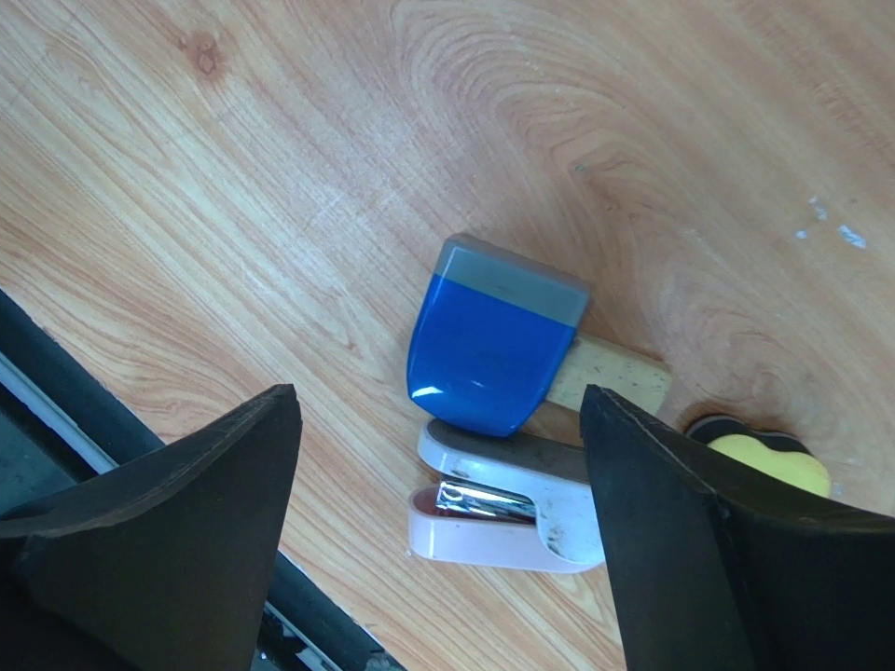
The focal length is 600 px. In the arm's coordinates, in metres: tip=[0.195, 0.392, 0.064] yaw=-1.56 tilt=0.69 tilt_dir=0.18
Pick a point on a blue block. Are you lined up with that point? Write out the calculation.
Blue block: at (489, 343)
Going straight down, the gripper lands at: (452, 374)
Offset right in the picture ≈ 0.011 m
Offset up in the picture ≈ 0.010 m
Picture right, in the arm's axes = (cos(yaw), sin(yaw)) = (cos(-1.56), sin(-1.56)) = (0.011, -1.000)
Picture up, in the arm's axes = (-sin(yaw), cos(yaw)) = (1.000, 0.011)
Move = offset right × picture right + offset up × picture up = 0.011 × (0.011, -1.000) + 0.010 × (1.000, 0.011) = (0.010, -0.011) m
New position = tip + move = (0.195, 0.392) + (0.010, -0.011) = (0.205, 0.381) m
Distance to move = √(0.010² + (-0.011)²) = 0.015 m
Lined up (within 0.02 m)? 0.015 < 0.02, so yes
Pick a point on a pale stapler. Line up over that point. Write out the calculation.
Pale stapler: at (503, 511)
Going straight down, the gripper lands at: (452, 374)
Offset right in the picture ≈ 0.016 m
Offset up in the picture ≈ -0.042 m
Picture right, in the arm's axes = (cos(yaw), sin(yaw)) = (cos(-1.56), sin(-1.56)) = (0.011, -1.000)
Picture up, in the arm's axes = (-sin(yaw), cos(yaw)) = (1.000, 0.011)
Move = offset right × picture right + offset up × picture up = 0.016 × (0.011, -1.000) + (-0.042) × (1.000, 0.011) = (-0.042, -0.016) m
New position = tip + move = (0.195, 0.392) + (-0.042, -0.016) = (0.153, 0.376) m
Distance to move = √((-0.042)² + (-0.016)²) = 0.045 m
Lined up to begin with (within 0.02 m)? 0.045 ≥ 0.02, so no
